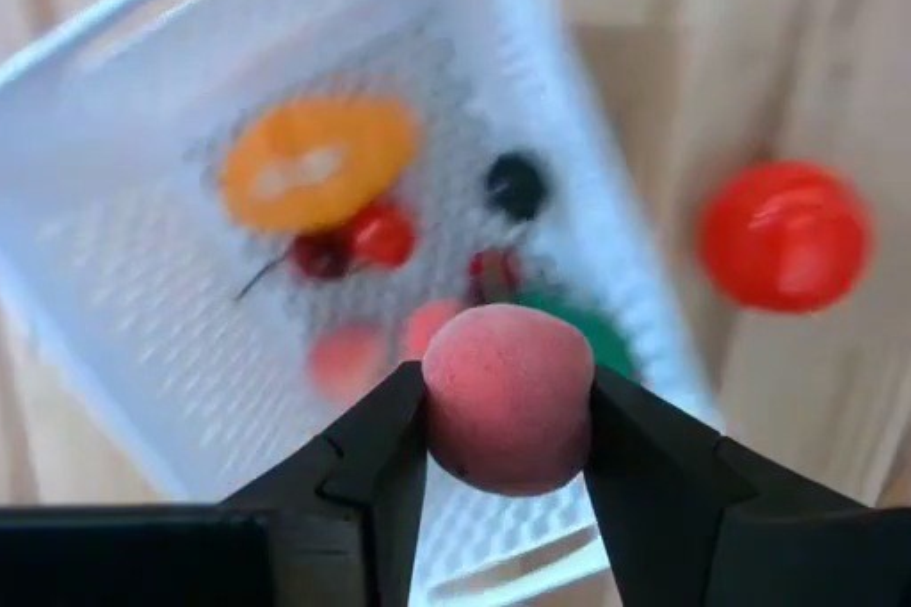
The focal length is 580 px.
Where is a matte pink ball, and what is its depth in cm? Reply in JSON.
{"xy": [509, 358], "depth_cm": 9.0}
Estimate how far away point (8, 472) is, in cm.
26.6
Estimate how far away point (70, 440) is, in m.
0.259
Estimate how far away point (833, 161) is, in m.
0.215
